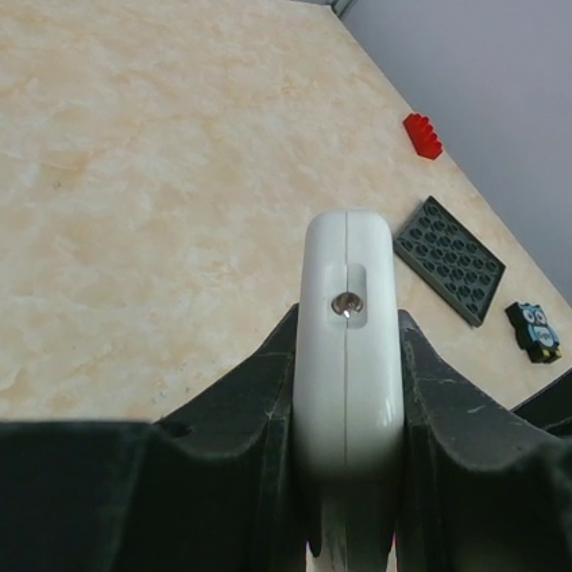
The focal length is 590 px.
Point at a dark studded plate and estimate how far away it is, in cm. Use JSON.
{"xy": [441, 248], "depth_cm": 65.6}
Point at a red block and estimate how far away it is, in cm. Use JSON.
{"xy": [421, 132], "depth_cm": 78.7}
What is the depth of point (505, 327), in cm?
65.7
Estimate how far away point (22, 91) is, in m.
0.453
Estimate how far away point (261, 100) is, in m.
0.640
